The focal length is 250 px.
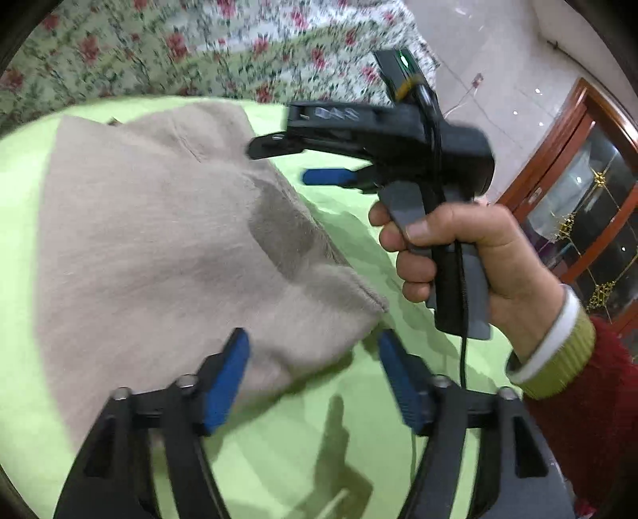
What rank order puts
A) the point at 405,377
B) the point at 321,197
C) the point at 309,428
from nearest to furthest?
the point at 405,377
the point at 309,428
the point at 321,197

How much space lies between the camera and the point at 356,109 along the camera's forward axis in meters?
0.117

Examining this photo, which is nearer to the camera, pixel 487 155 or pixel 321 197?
pixel 487 155

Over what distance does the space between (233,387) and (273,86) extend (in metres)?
0.461

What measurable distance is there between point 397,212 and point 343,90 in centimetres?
46.6

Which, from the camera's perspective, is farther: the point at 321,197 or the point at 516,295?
the point at 321,197

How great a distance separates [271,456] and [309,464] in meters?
0.025

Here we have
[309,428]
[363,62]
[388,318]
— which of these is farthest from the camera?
[363,62]

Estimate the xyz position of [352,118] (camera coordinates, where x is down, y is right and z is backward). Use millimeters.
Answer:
(-81, 21, -118)

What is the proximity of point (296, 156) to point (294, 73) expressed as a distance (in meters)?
0.222

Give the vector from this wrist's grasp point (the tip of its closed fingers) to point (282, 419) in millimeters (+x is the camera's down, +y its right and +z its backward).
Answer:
(61, -19, -2)

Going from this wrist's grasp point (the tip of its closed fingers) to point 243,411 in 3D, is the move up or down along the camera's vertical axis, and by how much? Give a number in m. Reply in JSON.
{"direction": "down", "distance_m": 0.052}

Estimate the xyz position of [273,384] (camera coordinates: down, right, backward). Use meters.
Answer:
(0.069, -0.024, -0.132)

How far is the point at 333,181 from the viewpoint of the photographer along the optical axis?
0.746 feet

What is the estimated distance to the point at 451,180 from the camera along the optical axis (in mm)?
135

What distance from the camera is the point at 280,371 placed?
137 millimetres

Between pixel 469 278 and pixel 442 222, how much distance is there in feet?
0.134

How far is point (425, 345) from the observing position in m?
0.207

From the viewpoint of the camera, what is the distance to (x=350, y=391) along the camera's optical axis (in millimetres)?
159

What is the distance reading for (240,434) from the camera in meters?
0.117

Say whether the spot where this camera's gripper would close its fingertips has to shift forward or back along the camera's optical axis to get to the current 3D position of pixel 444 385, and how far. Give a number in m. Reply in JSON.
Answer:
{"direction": "back", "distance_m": 0.062}

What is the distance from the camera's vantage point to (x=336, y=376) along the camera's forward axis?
163 mm

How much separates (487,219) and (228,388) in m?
0.159

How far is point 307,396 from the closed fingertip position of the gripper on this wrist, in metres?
0.054

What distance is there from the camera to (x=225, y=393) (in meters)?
0.081

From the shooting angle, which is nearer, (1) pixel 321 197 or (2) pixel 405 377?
(2) pixel 405 377

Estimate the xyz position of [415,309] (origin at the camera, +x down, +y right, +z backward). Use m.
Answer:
(0.042, 0.100, -0.229)
